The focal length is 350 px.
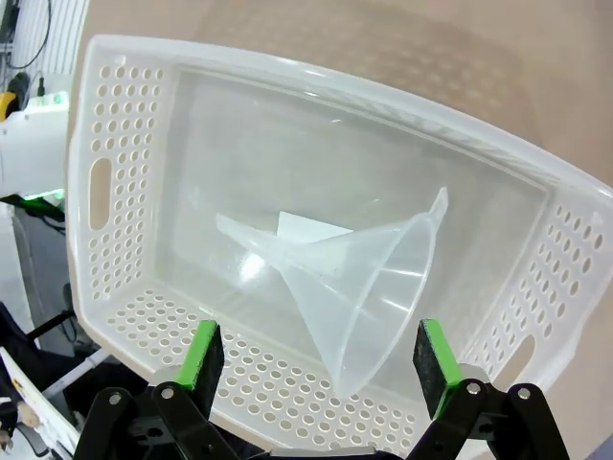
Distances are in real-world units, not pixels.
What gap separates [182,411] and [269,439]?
0.15 metres

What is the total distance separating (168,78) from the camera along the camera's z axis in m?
0.22

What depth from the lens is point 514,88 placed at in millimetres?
157

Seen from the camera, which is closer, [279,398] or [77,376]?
[279,398]

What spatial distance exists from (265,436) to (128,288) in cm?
16.7

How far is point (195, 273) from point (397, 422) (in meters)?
0.20

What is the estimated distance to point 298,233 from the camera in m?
0.23

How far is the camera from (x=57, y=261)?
173.9cm

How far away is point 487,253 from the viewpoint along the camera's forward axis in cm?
19.2

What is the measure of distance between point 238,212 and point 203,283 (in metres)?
0.07

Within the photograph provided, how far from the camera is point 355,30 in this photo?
176mm

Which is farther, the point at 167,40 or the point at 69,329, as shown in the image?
the point at 69,329

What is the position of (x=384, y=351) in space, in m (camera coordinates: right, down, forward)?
(0.054, 0.083, 0.237)

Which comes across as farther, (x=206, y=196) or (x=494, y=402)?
(x=206, y=196)

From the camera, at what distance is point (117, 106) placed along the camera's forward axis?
0.622ft

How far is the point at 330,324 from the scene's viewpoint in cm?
24.4

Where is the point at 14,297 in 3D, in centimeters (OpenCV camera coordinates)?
(-228.1, 47.8, 196.7)
